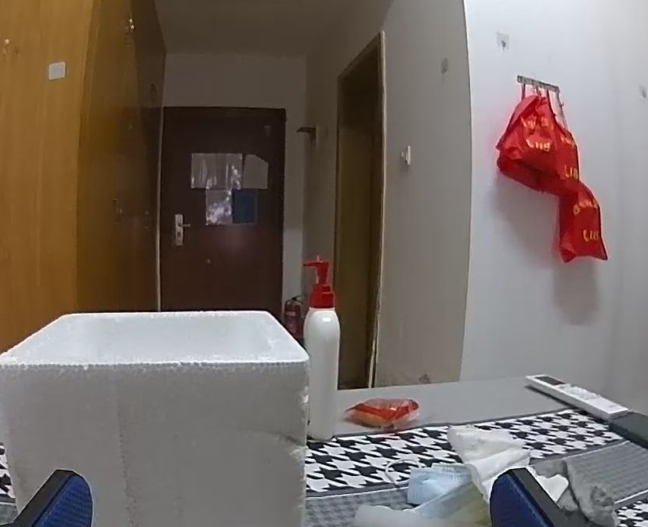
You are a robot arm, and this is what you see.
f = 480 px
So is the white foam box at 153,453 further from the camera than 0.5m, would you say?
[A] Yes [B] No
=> B
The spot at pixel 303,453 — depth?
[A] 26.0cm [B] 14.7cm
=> A
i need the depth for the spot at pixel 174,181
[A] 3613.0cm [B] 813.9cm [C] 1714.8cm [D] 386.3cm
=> D
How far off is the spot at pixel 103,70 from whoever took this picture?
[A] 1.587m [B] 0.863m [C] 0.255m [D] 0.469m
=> A
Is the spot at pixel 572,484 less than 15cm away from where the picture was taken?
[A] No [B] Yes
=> A
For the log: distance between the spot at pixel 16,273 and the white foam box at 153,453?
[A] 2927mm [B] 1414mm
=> B
